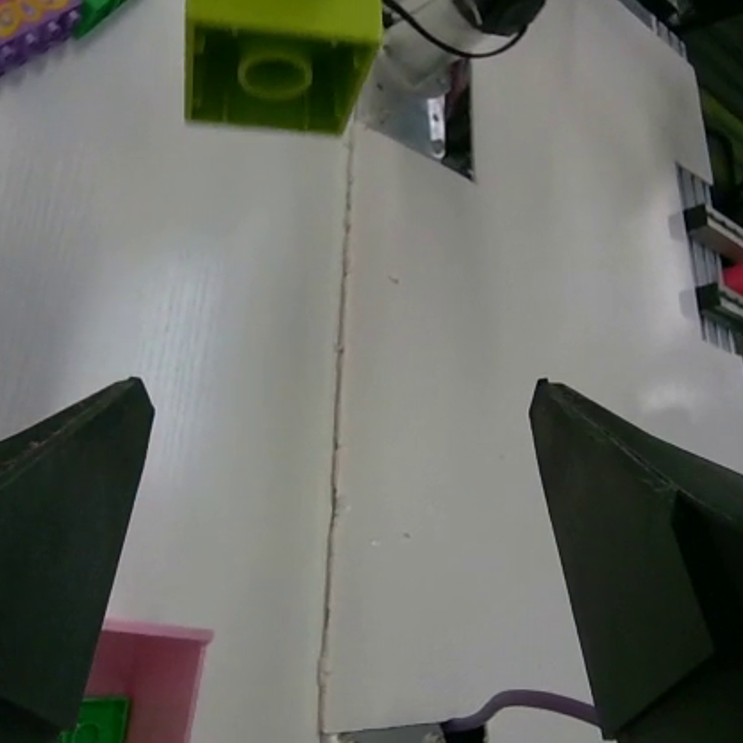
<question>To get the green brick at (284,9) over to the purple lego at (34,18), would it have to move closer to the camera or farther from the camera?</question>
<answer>Farther.</answer>
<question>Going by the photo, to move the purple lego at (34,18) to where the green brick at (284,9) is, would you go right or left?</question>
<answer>Right.</answer>
